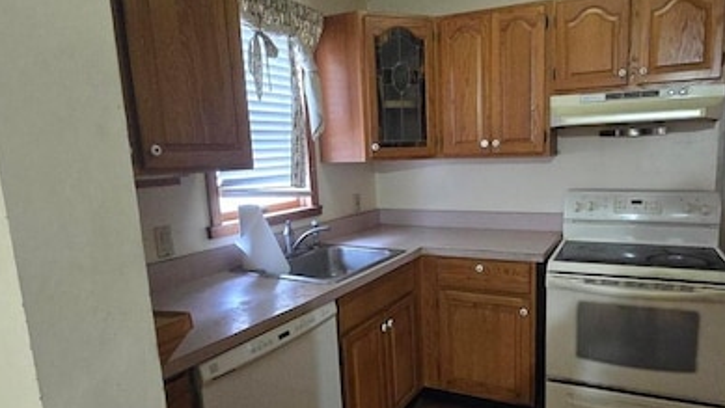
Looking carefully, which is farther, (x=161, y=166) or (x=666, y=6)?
(x=666, y=6)

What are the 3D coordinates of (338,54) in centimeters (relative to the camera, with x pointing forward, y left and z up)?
(247, 9, 76)

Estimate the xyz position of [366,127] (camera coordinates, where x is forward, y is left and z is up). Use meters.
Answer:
(2.42, -0.05, 0.39)

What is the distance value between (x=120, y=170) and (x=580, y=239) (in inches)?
88.9

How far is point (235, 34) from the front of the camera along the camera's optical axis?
5.47ft

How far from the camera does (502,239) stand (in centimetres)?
237

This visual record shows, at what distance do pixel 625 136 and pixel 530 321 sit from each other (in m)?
1.15

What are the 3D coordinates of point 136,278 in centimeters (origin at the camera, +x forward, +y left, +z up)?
(70, 30, -11)

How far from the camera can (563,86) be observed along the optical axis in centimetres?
218

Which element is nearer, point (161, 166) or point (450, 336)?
point (161, 166)

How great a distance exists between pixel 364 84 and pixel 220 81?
95cm

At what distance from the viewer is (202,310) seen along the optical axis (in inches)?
61.6

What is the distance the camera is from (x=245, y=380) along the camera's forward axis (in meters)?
1.38

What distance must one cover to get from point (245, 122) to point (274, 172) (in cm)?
67

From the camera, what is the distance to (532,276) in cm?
203

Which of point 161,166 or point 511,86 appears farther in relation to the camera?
point 511,86

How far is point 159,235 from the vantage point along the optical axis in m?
1.85

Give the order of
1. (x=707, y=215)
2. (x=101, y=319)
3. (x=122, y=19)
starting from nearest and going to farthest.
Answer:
1. (x=101, y=319)
2. (x=122, y=19)
3. (x=707, y=215)

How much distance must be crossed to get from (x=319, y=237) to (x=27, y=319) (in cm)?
197

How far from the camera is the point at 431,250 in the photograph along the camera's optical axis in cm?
228

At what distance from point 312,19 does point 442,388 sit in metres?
1.99

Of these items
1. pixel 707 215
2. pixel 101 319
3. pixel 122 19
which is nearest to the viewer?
pixel 101 319

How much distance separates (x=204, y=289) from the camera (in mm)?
1811
